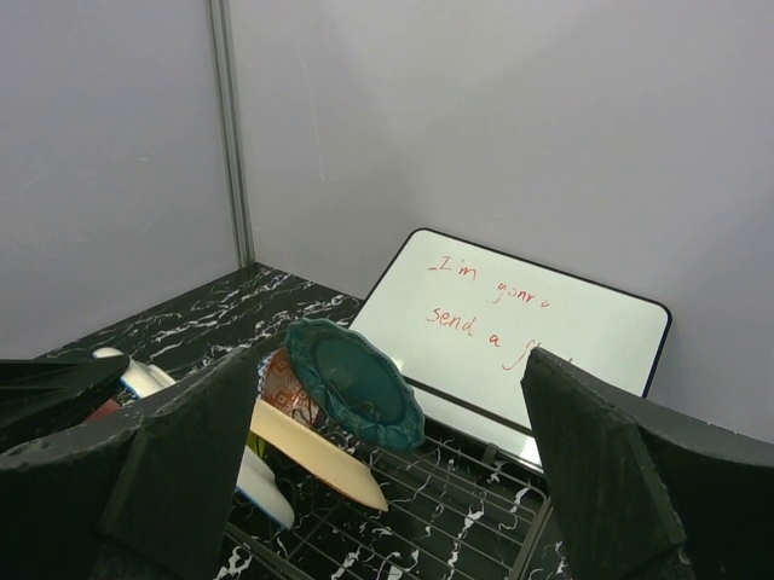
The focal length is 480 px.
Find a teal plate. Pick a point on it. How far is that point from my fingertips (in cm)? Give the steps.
Where the fingertips would meet: at (386, 357), depth ≈ 14.9 cm
Teal plate: at (345, 373), depth ≈ 57.8 cm
Ahead = object depth − fingertip depth = 57.8 − 14.9 = 42.9 cm
Right of the fingertips ≈ -5.5 cm
Down from the fingertips ≈ 7.7 cm
Straight-line distance = √(ahead² + right² + down²) = √(42.9² + (-5.5)² + 7.7²) = 43.9 cm
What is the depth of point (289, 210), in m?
0.99
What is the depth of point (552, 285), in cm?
71.1
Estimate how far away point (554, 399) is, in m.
0.12
